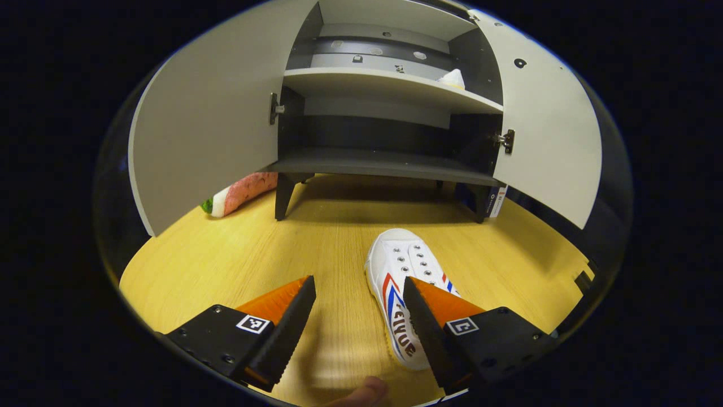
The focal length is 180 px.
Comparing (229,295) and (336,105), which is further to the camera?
(336,105)

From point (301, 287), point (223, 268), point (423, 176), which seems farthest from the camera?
point (423, 176)

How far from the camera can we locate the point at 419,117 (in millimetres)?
468

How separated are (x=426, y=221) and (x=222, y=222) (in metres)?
0.427

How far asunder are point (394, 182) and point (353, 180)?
135 millimetres

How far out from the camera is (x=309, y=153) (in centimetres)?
36.6

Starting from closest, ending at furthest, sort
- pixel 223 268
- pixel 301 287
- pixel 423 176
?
1. pixel 301 287
2. pixel 223 268
3. pixel 423 176

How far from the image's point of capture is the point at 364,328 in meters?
0.146

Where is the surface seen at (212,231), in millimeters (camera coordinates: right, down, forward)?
(-284, 55, 258)

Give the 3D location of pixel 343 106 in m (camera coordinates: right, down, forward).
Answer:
(-0.047, -0.326, 0.444)

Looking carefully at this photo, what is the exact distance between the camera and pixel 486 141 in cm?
33.1

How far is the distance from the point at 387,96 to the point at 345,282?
46.1 centimetres

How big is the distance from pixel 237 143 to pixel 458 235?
0.400 meters

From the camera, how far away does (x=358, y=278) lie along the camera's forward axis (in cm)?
21.5

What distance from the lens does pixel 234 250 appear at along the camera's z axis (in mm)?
229

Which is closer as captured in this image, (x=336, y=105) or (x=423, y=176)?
(x=423, y=176)

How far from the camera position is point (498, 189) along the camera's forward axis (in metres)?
0.355

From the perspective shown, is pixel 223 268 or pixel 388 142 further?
pixel 388 142

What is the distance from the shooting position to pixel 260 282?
0.185 metres

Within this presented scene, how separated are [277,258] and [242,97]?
245mm

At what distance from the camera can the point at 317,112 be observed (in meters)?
0.450

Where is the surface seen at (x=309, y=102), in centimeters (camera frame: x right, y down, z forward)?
(-14.6, -34.3, 42.5)

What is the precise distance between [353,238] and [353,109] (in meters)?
0.410
